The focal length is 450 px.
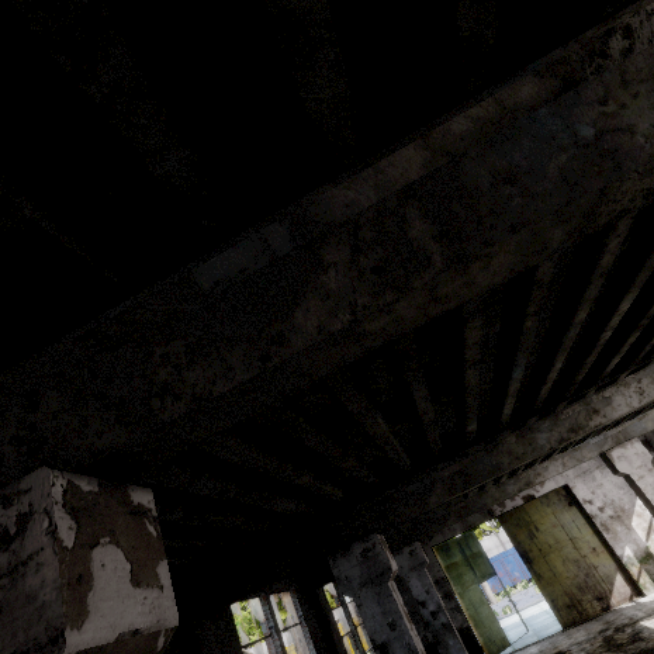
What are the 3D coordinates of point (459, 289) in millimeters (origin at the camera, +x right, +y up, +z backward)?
(449, 126, -1591)

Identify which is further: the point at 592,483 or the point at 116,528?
the point at 592,483

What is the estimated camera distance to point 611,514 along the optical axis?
53.0 feet

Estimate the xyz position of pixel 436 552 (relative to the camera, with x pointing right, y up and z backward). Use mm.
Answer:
(4163, -8723, -17323)

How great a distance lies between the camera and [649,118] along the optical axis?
1.45 metres

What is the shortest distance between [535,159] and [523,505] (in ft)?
60.9

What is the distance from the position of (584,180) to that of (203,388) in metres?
1.37

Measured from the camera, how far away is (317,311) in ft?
4.88

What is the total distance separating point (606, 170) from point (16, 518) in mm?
2122

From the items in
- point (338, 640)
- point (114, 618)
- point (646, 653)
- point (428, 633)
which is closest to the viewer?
point (114, 618)

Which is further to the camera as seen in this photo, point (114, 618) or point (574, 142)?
point (574, 142)

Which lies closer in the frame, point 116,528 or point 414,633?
point 116,528

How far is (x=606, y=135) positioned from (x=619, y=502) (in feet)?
61.5

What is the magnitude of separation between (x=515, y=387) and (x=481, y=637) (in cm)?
1511

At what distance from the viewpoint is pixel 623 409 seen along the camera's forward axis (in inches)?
258

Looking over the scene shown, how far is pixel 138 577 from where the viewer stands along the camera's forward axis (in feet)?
4.94

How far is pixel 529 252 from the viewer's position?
159 centimetres

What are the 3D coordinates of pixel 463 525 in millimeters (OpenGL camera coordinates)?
(5101, -7564, -17131)

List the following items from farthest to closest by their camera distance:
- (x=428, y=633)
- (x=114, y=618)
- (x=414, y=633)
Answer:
(x=428, y=633)
(x=414, y=633)
(x=114, y=618)

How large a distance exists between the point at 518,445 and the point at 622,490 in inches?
513

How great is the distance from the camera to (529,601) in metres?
24.8

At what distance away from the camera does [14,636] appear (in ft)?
3.84

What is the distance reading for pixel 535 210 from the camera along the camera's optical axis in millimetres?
1456
